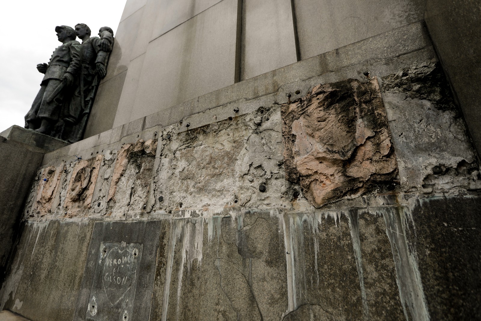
how long the bronze statue group in real life
Give it in centimetres. Tell me briefly.
Estimated 188 cm.
depth from camera for the bronze soldier statue located at [87, 79]
Give it in centimetres. Tell me briefly.
Around 468 cm.
How long is the bronze soldier statue located at [87, 79]? Give it in centimetres. Answer in a sentence.
I make the bronze soldier statue located at [87, 79] about 208 cm.
I'd like to know the distance between the bronze soldier statue located at [87, 79] and the bronze statue group located at [70, 82]. Give it in centimetres. Tell me briefly.
Approximately 44 cm.
